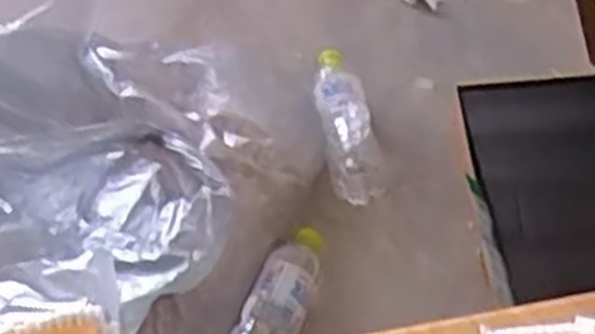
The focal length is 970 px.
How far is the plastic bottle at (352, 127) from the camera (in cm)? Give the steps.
Opposite edges: (330, 49), (364, 206)
Real span: about 19.8 cm
Apparent span = sqrt((364 - 330)^2 + (206 - 49)^2) = 161 px
Depth = focal length * real span / apparent span = 970 * 19.8 / 161 = 119.3 cm
